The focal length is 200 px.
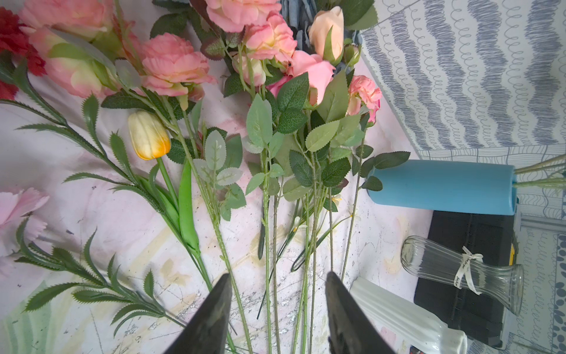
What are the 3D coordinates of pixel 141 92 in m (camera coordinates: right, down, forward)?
(-0.123, -0.067, 0.178)

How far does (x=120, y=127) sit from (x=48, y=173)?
65 millimetres

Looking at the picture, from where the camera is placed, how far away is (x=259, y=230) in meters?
0.30

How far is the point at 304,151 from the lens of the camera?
0.878ft

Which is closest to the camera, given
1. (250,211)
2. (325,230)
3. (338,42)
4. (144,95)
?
(144,95)

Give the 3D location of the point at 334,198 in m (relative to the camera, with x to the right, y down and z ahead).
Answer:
(0.104, 0.046, 0.373)

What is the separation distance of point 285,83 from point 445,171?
1.028 feet

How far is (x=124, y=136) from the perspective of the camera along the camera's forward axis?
0.657 feet

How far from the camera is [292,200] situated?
0.28 m

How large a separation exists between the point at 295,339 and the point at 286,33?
42.2 centimetres

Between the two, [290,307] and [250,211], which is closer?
[250,211]

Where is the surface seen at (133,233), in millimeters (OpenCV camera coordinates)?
(-153, 60, 208)

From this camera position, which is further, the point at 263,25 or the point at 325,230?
the point at 325,230

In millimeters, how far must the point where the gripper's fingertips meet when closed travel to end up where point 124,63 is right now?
172

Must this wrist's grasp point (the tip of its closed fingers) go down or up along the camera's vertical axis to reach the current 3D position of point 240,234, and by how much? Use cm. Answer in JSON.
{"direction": "down", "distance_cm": 3.1}

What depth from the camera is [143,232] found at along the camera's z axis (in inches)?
8.38

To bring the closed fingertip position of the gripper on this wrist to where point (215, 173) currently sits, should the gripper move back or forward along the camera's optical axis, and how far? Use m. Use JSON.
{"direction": "forward", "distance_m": 0.115}

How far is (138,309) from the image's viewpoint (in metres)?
0.21

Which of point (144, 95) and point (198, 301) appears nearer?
point (144, 95)

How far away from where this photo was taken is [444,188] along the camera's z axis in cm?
33.5

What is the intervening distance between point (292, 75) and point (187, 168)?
157 millimetres

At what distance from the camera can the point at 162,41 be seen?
16.9 cm

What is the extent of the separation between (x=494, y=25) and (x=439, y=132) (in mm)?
268

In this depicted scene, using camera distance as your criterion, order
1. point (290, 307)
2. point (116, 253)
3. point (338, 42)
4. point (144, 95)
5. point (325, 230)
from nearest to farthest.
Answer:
1. point (144, 95)
2. point (116, 253)
3. point (338, 42)
4. point (290, 307)
5. point (325, 230)

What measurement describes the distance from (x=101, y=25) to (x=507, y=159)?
82.3 centimetres

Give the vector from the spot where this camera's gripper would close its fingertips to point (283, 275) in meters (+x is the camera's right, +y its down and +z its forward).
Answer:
(0.007, 0.109, 0.230)

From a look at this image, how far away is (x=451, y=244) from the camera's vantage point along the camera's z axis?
61.4 cm
